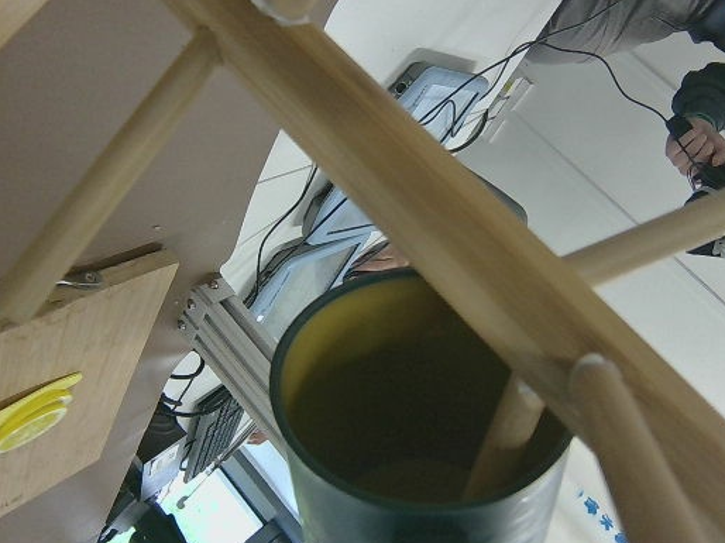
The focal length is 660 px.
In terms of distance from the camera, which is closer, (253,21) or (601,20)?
(253,21)

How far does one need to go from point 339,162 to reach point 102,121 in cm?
24.2

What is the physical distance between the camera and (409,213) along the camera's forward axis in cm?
14.2

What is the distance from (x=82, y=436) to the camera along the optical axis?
0.617 meters

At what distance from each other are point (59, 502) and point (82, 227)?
737 millimetres

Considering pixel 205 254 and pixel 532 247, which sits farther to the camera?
pixel 205 254

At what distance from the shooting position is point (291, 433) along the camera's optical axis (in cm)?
15.0

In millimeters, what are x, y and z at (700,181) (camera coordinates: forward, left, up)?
(1049, -550, 147)

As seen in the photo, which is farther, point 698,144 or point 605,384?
point 698,144

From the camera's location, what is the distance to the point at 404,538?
0.446 ft

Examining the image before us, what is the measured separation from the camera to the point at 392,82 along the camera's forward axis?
795mm

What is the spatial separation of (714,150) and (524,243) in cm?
110.2

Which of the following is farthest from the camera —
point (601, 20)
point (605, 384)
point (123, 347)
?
point (601, 20)

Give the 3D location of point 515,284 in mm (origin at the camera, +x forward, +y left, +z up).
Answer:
(135, -32, -3)

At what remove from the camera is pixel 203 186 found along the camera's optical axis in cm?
46.5

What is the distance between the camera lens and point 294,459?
149 mm

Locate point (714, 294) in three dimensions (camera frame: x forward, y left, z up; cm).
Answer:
(222.1, -120.8, -7.8)

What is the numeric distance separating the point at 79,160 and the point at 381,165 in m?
0.265

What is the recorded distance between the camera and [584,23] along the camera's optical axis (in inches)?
41.43

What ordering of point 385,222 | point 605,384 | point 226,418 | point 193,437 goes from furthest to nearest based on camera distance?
point 226,418
point 193,437
point 385,222
point 605,384

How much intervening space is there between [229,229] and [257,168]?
6.6cm

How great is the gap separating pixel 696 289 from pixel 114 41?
232.8 centimetres

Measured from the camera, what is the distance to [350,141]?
146mm
